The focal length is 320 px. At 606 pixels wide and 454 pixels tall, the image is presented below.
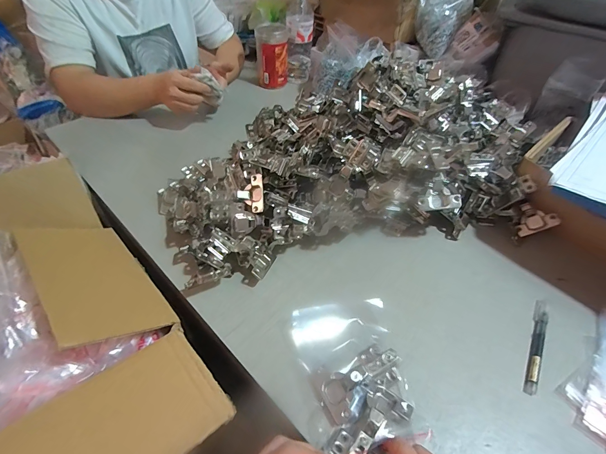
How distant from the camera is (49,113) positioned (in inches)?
71.60

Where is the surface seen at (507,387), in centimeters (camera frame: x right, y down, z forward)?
(23.4, 18.4, 36.8)

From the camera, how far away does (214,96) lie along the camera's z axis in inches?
26.08

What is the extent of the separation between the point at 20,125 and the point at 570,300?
1230mm

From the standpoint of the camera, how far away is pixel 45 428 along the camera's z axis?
295mm

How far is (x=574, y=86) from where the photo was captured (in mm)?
578

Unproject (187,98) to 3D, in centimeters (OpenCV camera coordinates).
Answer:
(-23.2, -25.9, 64.8)

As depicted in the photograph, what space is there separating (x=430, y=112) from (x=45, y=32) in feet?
2.546

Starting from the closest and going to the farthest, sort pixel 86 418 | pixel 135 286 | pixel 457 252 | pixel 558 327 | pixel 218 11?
pixel 86 418 < pixel 558 327 < pixel 457 252 < pixel 135 286 < pixel 218 11

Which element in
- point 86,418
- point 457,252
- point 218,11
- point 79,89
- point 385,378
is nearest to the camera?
point 86,418

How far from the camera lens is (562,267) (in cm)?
48.9

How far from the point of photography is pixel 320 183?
0.503m

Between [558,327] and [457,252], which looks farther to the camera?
[457,252]

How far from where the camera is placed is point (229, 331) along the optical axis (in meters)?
0.399

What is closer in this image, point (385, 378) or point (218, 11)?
point (385, 378)

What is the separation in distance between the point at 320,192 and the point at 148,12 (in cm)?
67.6

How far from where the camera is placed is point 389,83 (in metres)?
0.594

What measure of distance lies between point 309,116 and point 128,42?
551 millimetres

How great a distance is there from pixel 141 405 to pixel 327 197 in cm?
35.3

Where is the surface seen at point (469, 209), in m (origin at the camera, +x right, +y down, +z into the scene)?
(0.268, -0.028, 0.517)

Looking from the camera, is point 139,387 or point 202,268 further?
point 202,268

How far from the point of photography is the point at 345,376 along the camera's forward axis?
0.359 m

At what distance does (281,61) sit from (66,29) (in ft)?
1.535
